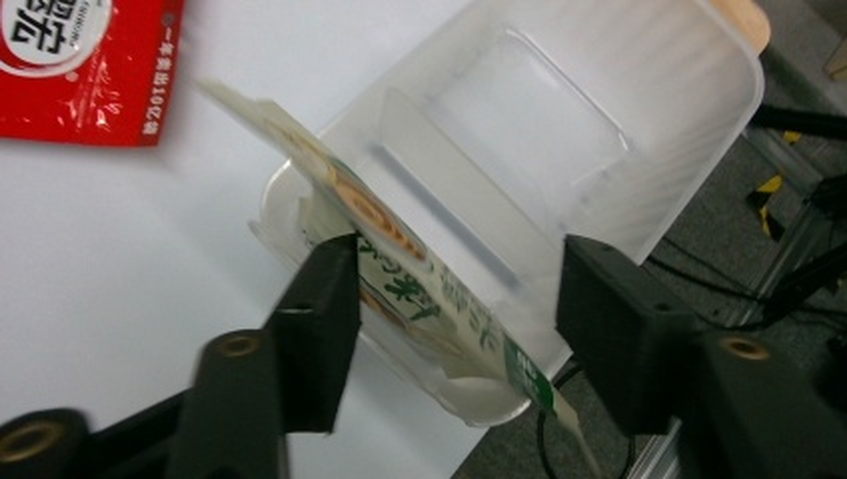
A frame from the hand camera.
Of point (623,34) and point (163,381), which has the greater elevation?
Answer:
point (623,34)
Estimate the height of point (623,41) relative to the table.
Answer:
4.6 cm
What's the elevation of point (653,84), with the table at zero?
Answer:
3.8 cm
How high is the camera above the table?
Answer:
25.0 cm
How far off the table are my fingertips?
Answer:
14.2 cm
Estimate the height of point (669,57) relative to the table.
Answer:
5.8 cm
